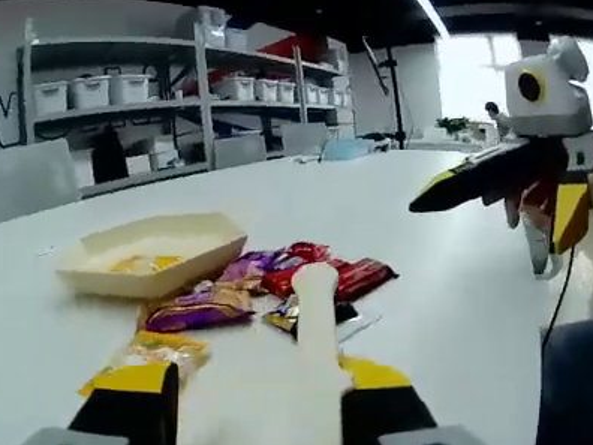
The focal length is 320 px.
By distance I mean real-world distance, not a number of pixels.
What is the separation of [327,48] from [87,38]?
3.909 m

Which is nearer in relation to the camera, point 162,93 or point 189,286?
point 189,286

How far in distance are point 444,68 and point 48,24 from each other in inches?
224.77

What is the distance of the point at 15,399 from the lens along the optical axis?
111mm

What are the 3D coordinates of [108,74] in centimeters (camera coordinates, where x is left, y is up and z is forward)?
(168.6, 139.8, 230.5)

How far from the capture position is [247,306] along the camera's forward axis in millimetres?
231

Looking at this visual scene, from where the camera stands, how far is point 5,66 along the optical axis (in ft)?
4.806

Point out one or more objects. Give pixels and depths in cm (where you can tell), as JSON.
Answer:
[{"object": "cream container", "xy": [122, 277], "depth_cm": 22.2}, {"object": "purple packet", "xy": [199, 307], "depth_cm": 20.6}, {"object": "yellow snack packet", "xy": [156, 348], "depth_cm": 16.0}, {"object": "cream food tong", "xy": [312, 328]}]

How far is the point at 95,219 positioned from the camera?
59.8 cm

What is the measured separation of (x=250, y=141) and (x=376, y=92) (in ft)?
10.468

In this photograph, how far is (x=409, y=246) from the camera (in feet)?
1.128

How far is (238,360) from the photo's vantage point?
0.178m

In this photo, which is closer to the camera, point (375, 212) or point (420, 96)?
point (375, 212)

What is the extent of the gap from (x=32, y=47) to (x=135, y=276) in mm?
2228

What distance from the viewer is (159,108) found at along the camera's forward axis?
90.10 inches

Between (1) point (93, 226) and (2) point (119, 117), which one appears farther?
(2) point (119, 117)

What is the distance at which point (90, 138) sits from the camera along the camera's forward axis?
2222mm

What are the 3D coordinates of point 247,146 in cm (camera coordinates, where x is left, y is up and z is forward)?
(43.1, 69.4, 278.2)
